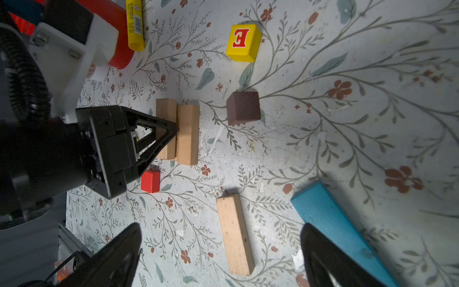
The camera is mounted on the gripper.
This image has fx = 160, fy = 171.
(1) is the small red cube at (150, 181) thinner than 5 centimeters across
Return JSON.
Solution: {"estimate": true}
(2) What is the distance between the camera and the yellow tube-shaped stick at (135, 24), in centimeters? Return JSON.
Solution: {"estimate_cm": 27.8}
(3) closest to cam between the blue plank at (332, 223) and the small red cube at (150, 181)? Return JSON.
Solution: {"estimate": "blue plank"}
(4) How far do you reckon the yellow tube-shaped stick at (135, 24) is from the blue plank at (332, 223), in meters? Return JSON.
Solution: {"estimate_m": 0.375}
